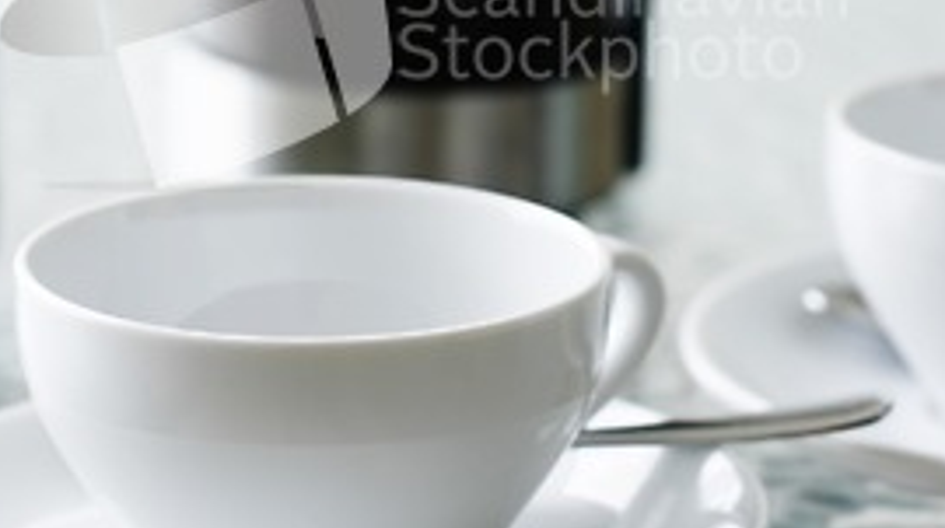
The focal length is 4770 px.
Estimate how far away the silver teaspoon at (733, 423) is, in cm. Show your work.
Edge pixels: (575, 445), (890, 411)
True size across the view ≈ 5.8 cm
Apparent size = sqrt((890 - 575)^2 + (445 - 411)^2) = 317 px
Distance = focal length * true size / apparent size = 4770 * 5.8 / 317 = 87.3 cm
